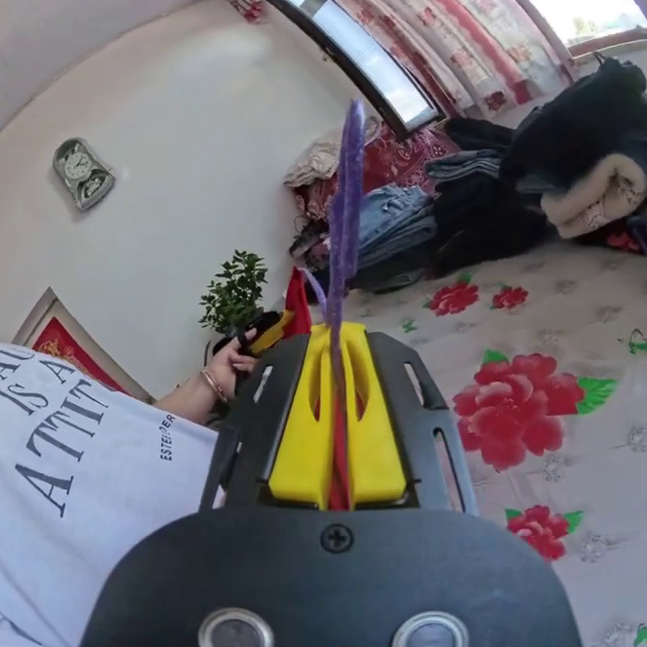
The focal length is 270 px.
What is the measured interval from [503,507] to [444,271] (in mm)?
721

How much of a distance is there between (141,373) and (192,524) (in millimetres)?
2060

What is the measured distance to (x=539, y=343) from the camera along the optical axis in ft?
1.32

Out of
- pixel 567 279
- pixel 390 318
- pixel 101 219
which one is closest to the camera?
pixel 567 279

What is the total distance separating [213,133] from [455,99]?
5.295 feet

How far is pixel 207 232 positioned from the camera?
1.68 meters

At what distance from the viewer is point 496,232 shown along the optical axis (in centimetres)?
63.7

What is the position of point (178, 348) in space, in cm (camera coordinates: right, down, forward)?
(-99.6, 17.1, 172.2)

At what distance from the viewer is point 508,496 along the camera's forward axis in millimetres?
261

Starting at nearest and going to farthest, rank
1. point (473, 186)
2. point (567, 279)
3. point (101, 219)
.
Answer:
point (567, 279) < point (473, 186) < point (101, 219)

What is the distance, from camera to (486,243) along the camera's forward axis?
67.8 centimetres

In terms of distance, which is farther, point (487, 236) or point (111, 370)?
point (111, 370)

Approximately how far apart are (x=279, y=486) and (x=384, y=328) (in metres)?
0.78

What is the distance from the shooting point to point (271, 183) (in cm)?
176.1

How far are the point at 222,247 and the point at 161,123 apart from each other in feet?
3.38

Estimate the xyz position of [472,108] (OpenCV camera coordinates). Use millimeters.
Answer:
(906, -1312, 1219)

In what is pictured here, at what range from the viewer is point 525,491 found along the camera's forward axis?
9.87 inches

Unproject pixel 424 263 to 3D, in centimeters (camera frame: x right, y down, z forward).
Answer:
(33.6, -20.0, 87.1)

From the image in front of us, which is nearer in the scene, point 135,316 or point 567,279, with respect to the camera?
point 567,279

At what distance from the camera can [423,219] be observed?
77.1cm

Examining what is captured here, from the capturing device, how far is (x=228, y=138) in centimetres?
159.8

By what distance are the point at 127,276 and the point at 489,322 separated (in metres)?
1.95

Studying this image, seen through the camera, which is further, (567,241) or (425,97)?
(425,97)
